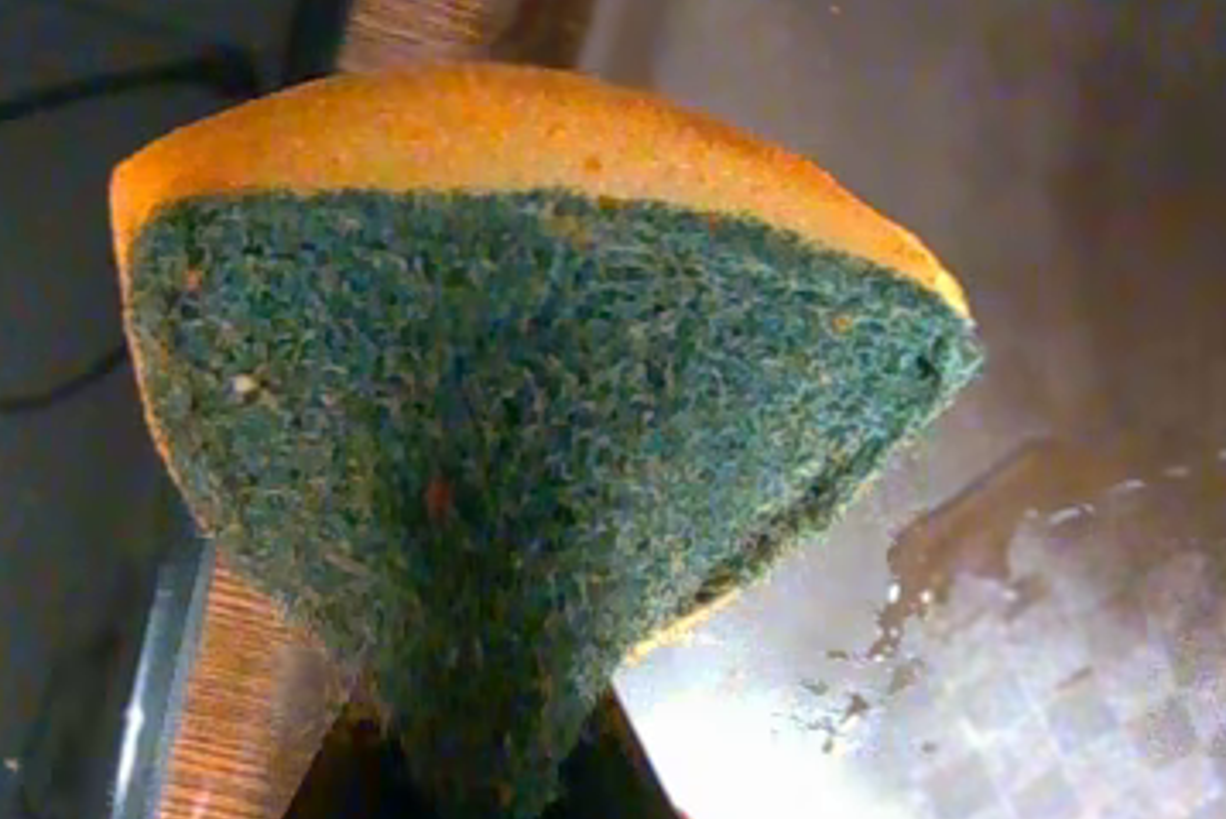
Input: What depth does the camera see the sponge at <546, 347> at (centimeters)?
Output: 7.1 centimeters
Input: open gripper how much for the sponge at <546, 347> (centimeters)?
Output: 4.9 centimeters
